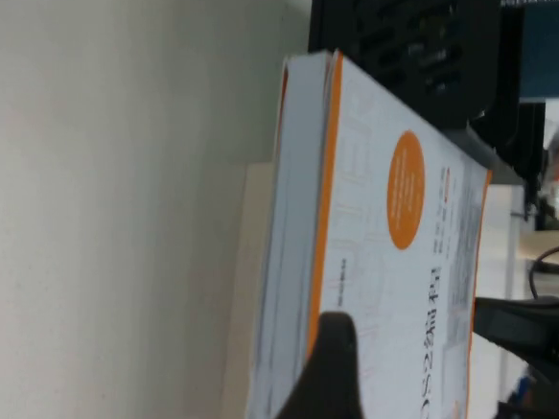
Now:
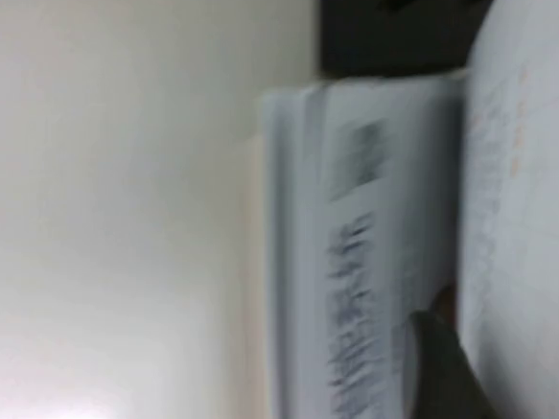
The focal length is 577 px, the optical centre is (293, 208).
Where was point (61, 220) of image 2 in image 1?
[107, 191]
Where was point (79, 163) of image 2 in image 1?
[131, 147]
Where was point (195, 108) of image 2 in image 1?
[223, 136]
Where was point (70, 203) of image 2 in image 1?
[117, 179]
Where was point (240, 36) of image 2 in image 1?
[265, 91]
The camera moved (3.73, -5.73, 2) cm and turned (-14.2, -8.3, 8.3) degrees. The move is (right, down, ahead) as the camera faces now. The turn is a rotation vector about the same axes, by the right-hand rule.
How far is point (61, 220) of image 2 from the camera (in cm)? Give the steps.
In image 1: (107, 191)
Lens distortion: small
Corrected for the turn = (107, 191) rotated by (14.2, 8.3, -8.3) degrees = (180, 69)
Disparity in y = 69 − 220 = -151 px
Pixels from centre = 69 − 208 = -139 px
Depth = (focal length × move down − pixels from centre × move ahead) / disparity = (577 × (-5.73) − (-139) × 2) / (-151) = (-3306.21 − (-278)) / (-151) = -3028.21 / (-151) = 20.1 cm
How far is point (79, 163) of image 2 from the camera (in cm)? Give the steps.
In image 1: (131, 147)
Lens distortion: small
Corrected for the turn = (131, 147) rotated by (14.2, 8.3, -8.3) degrees = (194, 19)
Disparity in y = 19 − 163 = -144 px
Pixels from centre = 19 − 208 = -189 px
Depth = (focal length × move down − pixels from centre × move ahead) / disparity = (577 × (-5.73) − (-189) × 2) / (-144) = (-3306.21 − (-378)) / (-144) = -2928.21 / (-144) = 20.3 cm
